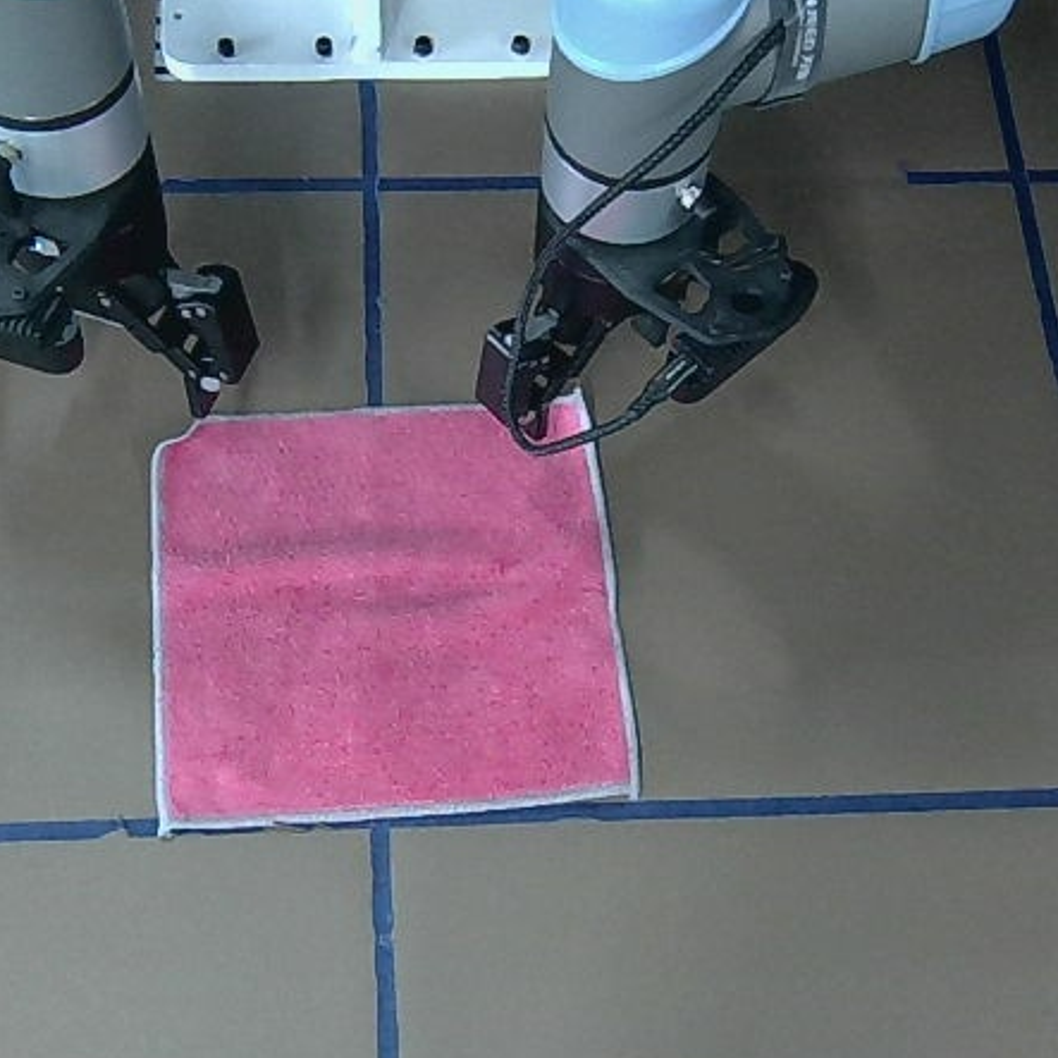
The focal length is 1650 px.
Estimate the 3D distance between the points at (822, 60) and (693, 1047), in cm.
45.2
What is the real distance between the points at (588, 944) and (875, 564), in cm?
26.8
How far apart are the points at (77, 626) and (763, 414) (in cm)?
39.7
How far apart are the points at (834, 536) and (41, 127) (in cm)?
46.9
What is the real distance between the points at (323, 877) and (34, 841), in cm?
14.4
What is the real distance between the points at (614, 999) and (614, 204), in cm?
37.5
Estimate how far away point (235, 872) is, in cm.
81.7
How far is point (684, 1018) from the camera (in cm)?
79.8
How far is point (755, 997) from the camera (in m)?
0.81
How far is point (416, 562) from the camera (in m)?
0.88
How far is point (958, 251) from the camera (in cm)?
99.5
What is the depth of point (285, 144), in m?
1.01
